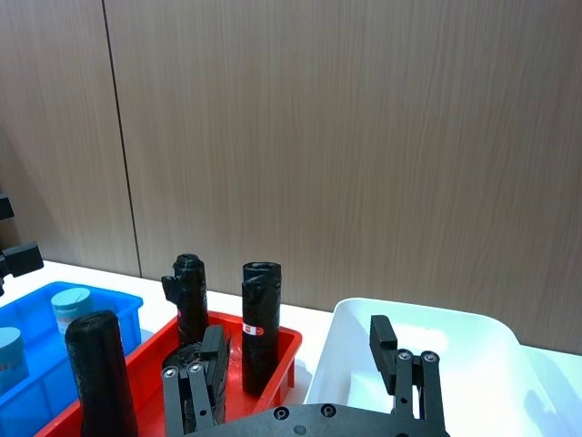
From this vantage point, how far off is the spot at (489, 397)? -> 16 inches.
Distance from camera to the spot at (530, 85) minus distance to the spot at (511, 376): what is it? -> 3 inches.
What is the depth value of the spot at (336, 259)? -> 24 inches.
